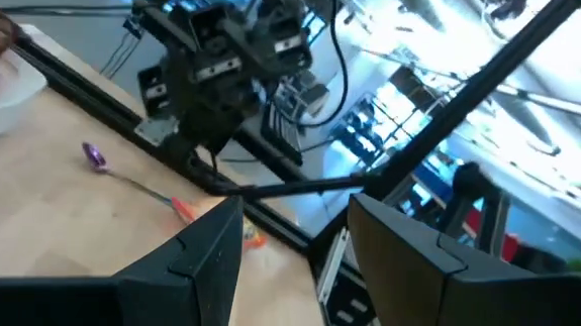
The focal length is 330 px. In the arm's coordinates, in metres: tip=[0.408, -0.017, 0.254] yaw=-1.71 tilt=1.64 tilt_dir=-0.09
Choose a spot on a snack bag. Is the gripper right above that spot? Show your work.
Snack bag: pixel (190, 211)
Where the gripper would land: below the picture
Offset right in the picture ≈ 0.015 m
Offset up in the picture ≈ 0.349 m
Picture right, in the arm's axes = (cos(yaw), sin(yaw)) = (cos(-1.71), sin(-1.71)) = (-0.139, -0.990)
Picture up, in the arm's axes = (-sin(yaw), cos(yaw)) = (0.990, -0.139)
Move = offset right · picture right + offset up · picture up = 0.015 · (-0.139, -0.990) + 0.349 · (0.990, -0.139) = (0.343, -0.063) m
New position = tip + move = (0.408, -0.017) + (0.343, -0.063) = (0.751, -0.080) m
Distance to move = √(0.343² + (-0.063)²) = 0.349 m
Lined up (within 0.02 m)? 0.349 ≥ 0.02, so no
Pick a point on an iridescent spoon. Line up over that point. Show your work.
Iridescent spoon: pixel (97, 163)
Where the gripper would land: below the picture
Offset right in the picture ≈ -0.131 m
Offset up in the picture ≈ 0.332 m
Picture right, in the arm's axes = (cos(yaw), sin(yaw)) = (cos(-1.71), sin(-1.71)) = (-0.139, -0.990)
Picture up, in the arm's axes = (-sin(yaw), cos(yaw)) = (0.990, -0.139)
Move = offset right · picture right + offset up · picture up = -0.131 · (-0.139, -0.990) + 0.332 · (0.990, -0.139) = (0.347, 0.084) m
New position = tip + move = (0.408, -0.017) + (0.347, 0.084) = (0.755, 0.067) m
Distance to move = √(0.347² + 0.084²) = 0.357 m
Lined up to begin with (within 0.02 m)? 0.357 ≥ 0.02, so no
